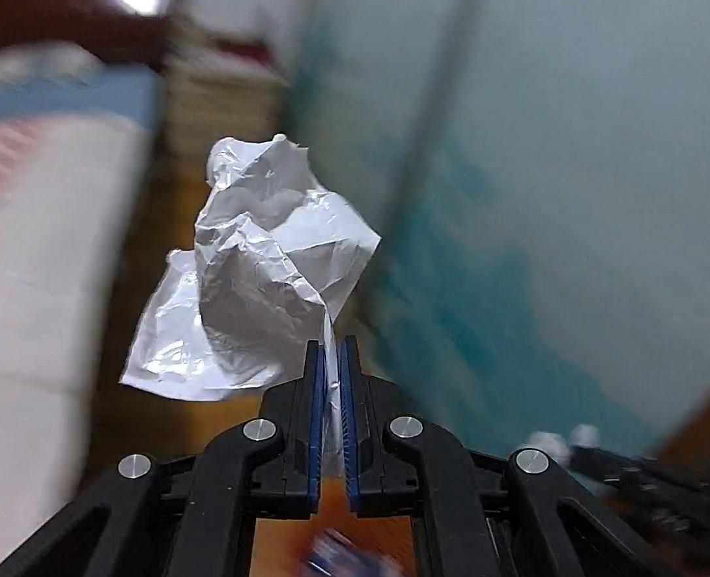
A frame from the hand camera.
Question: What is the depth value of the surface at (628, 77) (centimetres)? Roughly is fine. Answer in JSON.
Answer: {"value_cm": 39}

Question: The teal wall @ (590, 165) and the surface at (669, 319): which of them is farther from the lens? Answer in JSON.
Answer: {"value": "teal wall @ (590, 165)"}

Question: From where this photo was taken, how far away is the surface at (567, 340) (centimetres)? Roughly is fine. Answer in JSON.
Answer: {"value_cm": 54}

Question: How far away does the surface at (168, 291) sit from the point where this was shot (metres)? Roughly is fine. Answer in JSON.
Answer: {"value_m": 0.20}

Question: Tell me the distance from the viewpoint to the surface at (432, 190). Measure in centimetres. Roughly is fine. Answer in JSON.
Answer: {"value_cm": 84}

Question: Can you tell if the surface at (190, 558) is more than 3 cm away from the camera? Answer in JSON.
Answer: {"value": true}

